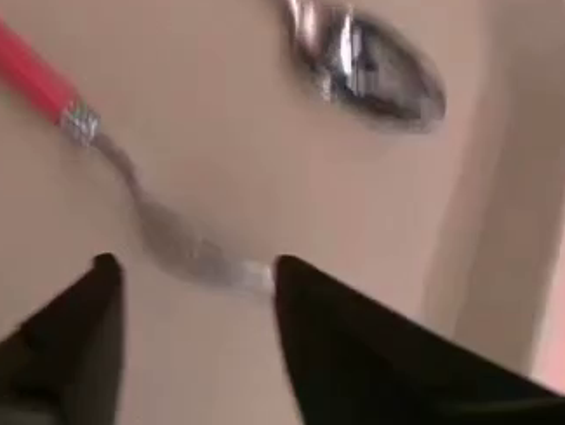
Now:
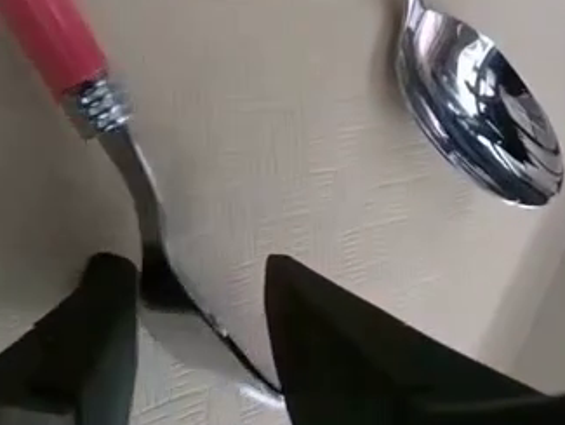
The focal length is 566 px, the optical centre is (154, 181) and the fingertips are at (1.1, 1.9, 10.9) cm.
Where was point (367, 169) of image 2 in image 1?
[293, 128]
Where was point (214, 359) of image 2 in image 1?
[209, 273]
